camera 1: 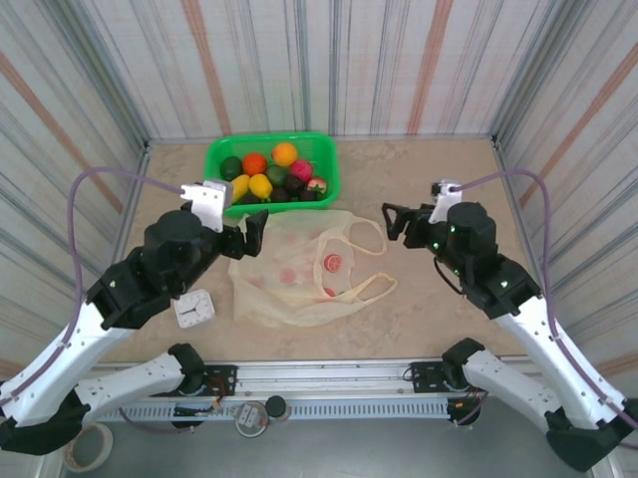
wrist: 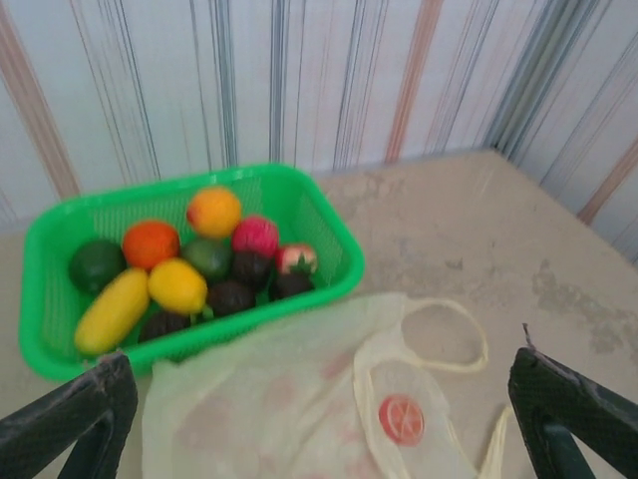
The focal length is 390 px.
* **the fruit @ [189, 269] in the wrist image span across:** 3.2 inches
